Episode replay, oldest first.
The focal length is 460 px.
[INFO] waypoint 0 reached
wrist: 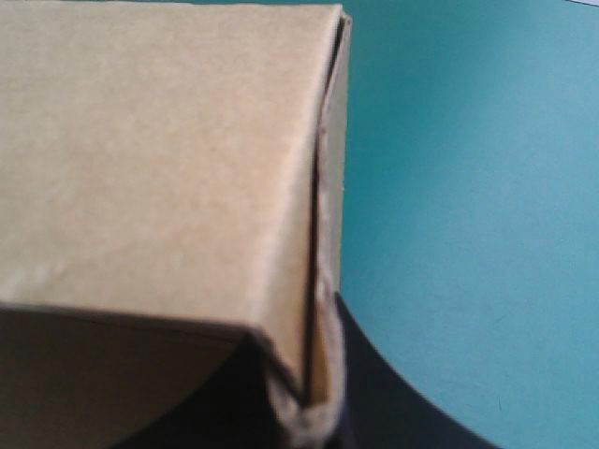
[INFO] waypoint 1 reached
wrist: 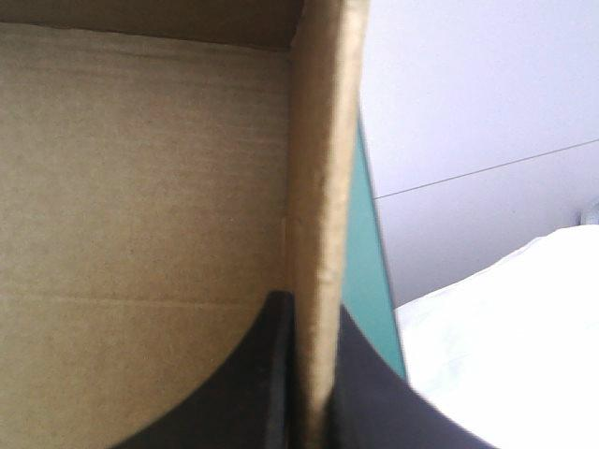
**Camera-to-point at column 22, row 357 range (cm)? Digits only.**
16.9

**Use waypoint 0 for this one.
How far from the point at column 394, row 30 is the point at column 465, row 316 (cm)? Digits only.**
26.3

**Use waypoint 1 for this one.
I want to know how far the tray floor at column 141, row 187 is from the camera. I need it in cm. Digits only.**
16.6

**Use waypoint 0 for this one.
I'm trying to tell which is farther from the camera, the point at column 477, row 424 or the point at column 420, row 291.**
point at column 420, row 291

